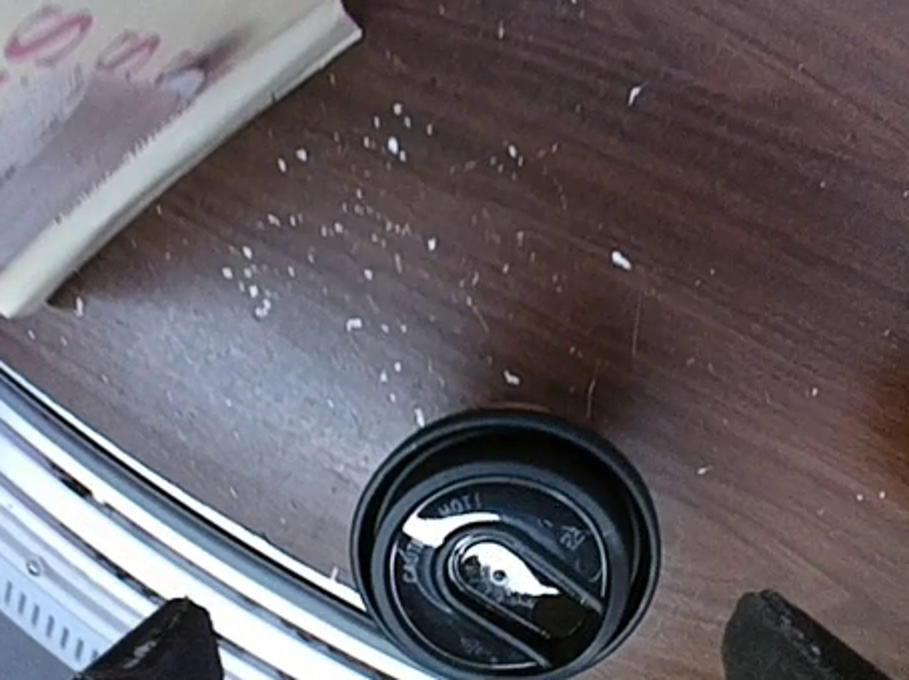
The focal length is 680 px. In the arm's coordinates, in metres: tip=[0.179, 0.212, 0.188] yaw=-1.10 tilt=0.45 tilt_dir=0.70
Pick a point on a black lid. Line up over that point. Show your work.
Black lid: at (503, 543)
Spot straight below the gripper: (504, 495)
Offset right in the image ≈ 0.000 m
Offset up in the image ≈ -0.013 m
Image right, in the arm's axes = (cos(yaw), sin(yaw)) = (cos(-1.10), sin(-1.10)) = (0.454, -0.891)
Image up, in the arm's axes = (-sin(yaw), cos(yaw)) = (0.891, 0.454)
Move = offset right × image right + offset up × image up = 0.000 × (0.454, -0.891) + (-0.013) × (0.891, 0.454) = (-0.012, -0.006) m
New position = tip + move = (0.179, 0.212) + (-0.012, -0.006) = (0.167, 0.206) m
Distance to move = √((-0.012)² + (-0.006)²) = 0.013 m
Lined up before the move (within 0.02 m)? 0.013 < 0.02, so yes
